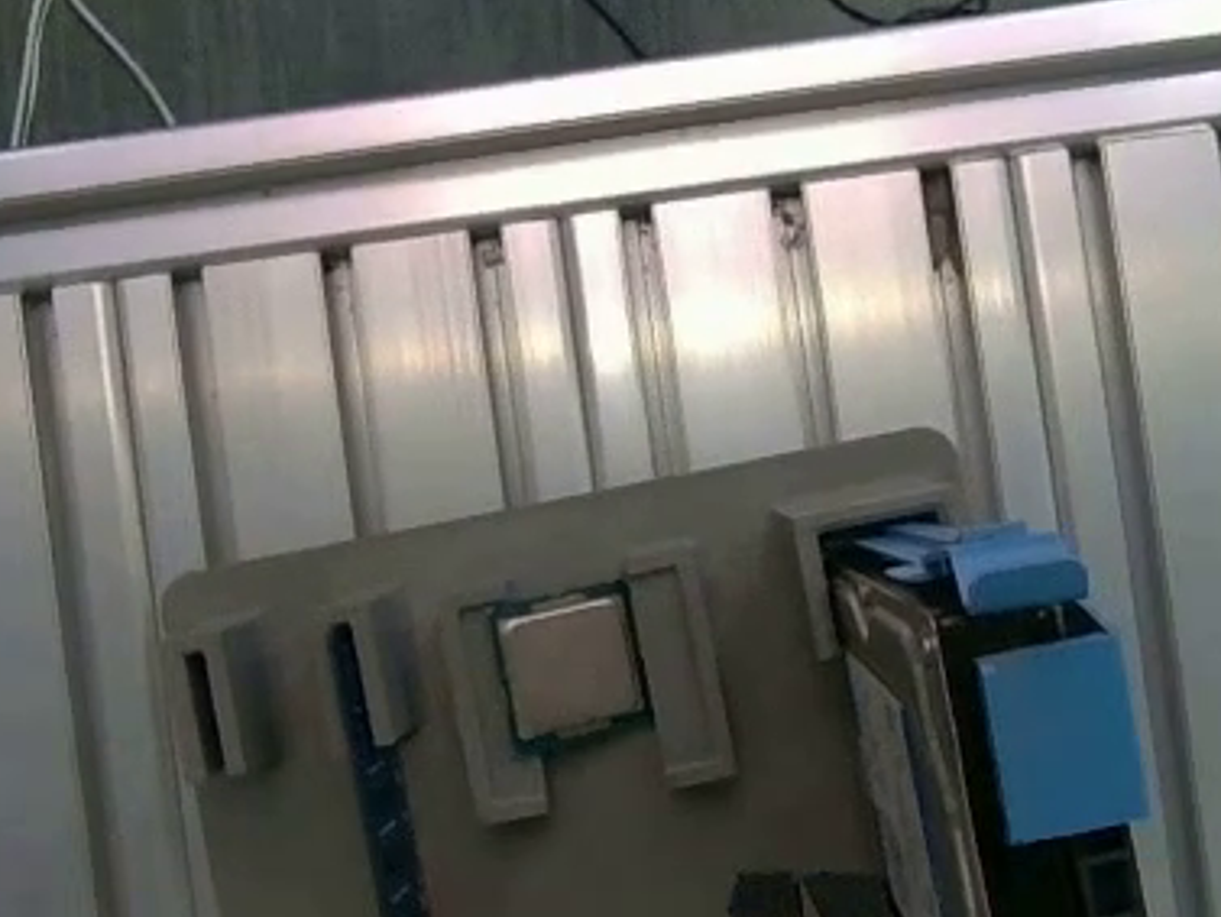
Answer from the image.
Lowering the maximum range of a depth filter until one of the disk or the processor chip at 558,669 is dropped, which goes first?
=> The processor chip
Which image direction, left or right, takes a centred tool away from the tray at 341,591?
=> Right
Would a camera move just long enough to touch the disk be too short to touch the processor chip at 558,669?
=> Yes
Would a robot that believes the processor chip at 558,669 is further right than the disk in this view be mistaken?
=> Yes
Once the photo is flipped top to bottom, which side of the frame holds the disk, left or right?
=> Right
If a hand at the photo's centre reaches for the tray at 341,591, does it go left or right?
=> Left
